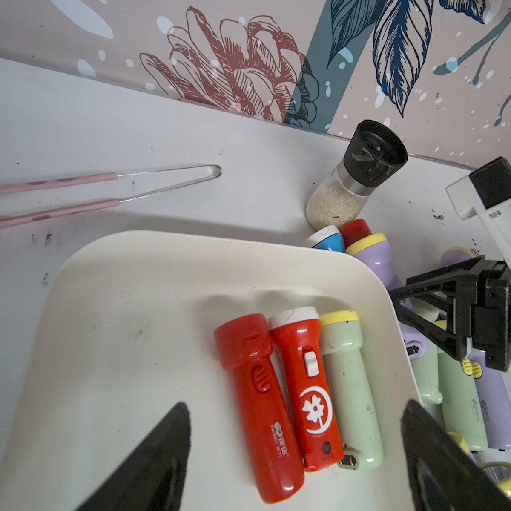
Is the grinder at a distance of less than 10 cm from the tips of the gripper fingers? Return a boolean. False
